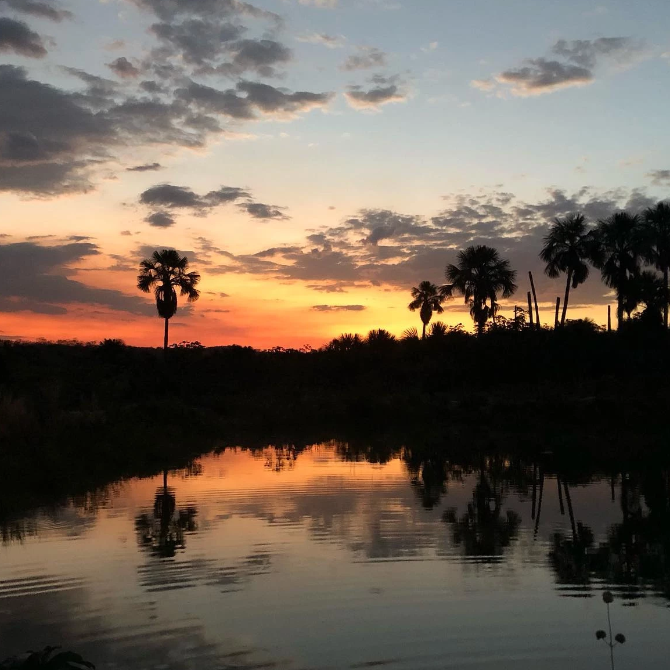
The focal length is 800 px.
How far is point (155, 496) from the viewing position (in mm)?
16877

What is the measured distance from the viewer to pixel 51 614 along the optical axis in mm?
8139

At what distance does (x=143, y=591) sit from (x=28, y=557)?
281cm

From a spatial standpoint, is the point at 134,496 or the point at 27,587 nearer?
the point at 27,587

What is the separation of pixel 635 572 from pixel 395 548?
3.21m

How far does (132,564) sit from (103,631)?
3012 mm

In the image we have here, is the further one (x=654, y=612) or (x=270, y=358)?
(x=270, y=358)

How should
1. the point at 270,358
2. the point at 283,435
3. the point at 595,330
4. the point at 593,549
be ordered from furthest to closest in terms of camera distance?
the point at 270,358
the point at 595,330
the point at 283,435
the point at 593,549

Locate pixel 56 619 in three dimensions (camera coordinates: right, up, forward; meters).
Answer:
(-2.79, -2.86, 7.97)

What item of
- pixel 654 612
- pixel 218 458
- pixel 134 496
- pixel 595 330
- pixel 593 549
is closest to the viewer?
pixel 654 612

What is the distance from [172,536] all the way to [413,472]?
387 inches

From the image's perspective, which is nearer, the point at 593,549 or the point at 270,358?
the point at 593,549

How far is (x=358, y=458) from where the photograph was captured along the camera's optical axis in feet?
82.7

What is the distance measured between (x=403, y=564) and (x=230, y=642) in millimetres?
3668

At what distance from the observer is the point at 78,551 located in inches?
447

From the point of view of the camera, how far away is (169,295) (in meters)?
53.9

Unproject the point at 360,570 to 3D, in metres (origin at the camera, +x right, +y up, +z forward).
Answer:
(0.32, -2.96, 10.02)

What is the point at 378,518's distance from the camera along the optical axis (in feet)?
45.9

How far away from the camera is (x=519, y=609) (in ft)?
26.4

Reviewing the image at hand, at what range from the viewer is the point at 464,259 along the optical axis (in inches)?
2273

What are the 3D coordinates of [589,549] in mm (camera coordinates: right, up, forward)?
(3558, -3008, 11212)

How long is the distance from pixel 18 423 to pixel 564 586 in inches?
623

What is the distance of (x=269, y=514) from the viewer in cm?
1444
